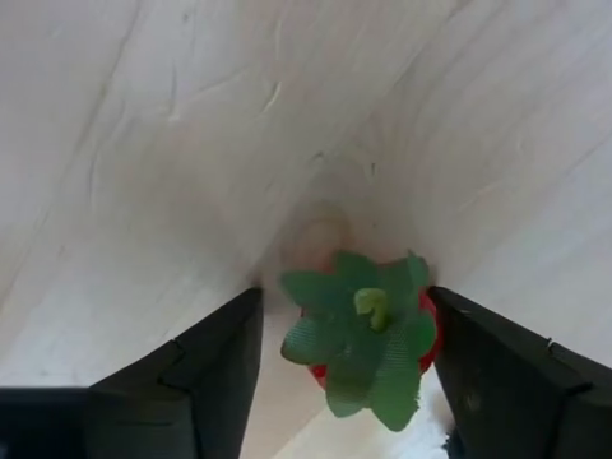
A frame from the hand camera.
checking depth order, the point at <518, 272> or the point at <254, 36> nearer the camera? Answer in a sentence.
In the depth comparison of the point at <518, 272> and the point at <254, 36>, the closer one is the point at <254, 36>.

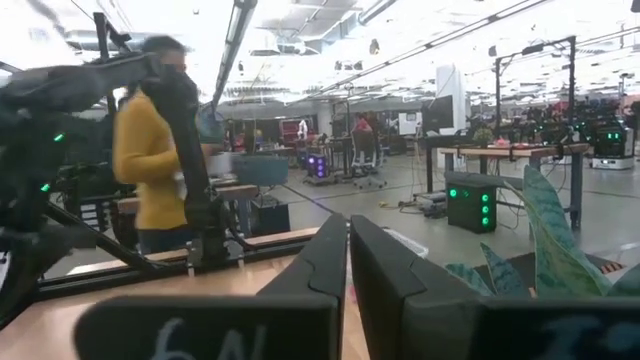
checking depth order, the point at <145, 289> or the point at <285, 75> nearer the camera? Answer in a sentence.
In the depth comparison of the point at <145, 289> and the point at <285, 75>, the closer one is the point at <145, 289>.

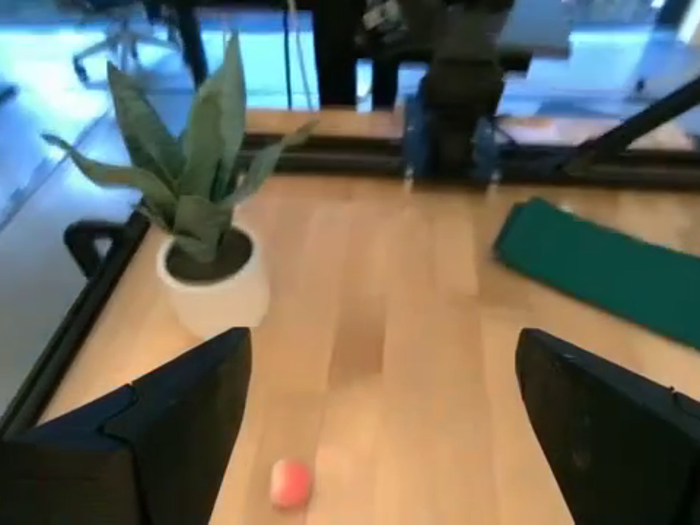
checking depth order, the point at <547, 80> or the point at <356, 218> nearer the camera? Answer in a sentence.
In the depth comparison of the point at <547, 80> and the point at <356, 218>, the closer one is the point at <356, 218>.

